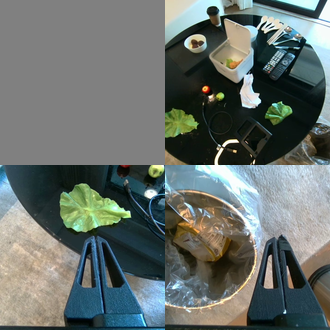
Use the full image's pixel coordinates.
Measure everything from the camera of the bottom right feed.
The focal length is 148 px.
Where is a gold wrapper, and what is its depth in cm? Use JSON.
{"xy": [202, 243], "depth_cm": 35.4}
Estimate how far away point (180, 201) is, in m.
0.205
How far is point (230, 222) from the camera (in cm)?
23.0
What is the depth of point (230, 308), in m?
0.604
